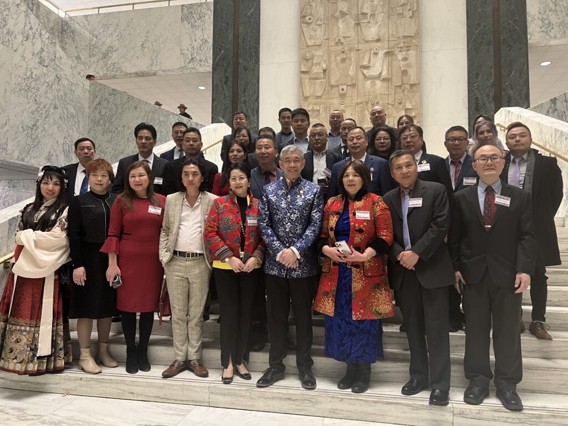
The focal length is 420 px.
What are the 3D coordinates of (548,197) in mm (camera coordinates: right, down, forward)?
(2079, -120, 3324)

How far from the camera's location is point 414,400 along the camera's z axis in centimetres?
278

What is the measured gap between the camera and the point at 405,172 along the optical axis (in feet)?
9.70

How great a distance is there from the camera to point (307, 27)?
27.5ft

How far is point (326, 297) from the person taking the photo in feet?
9.96

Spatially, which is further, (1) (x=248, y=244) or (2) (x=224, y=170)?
(2) (x=224, y=170)

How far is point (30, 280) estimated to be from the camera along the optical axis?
3.29m

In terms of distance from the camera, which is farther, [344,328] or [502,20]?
[502,20]

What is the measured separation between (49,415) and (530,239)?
3420 millimetres

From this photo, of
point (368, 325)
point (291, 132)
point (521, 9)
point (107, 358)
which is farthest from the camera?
point (521, 9)

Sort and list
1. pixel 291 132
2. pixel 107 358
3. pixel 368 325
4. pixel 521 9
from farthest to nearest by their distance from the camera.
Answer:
1. pixel 521 9
2. pixel 291 132
3. pixel 107 358
4. pixel 368 325

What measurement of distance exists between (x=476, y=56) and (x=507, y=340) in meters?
6.52

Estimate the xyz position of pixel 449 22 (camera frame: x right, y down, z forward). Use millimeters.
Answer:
(3076, -3551, 7895)

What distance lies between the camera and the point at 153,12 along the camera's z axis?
10.7 m

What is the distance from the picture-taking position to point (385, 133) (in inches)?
159

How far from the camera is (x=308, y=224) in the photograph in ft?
10.2

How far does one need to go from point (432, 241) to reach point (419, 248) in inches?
3.8

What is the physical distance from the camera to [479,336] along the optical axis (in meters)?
2.79

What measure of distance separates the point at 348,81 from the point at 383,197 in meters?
5.48

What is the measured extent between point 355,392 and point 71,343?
8.08 ft

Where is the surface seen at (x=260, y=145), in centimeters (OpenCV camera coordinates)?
(-20, -60, 371)

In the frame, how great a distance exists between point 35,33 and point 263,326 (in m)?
7.89

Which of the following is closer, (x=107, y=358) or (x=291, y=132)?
(x=107, y=358)
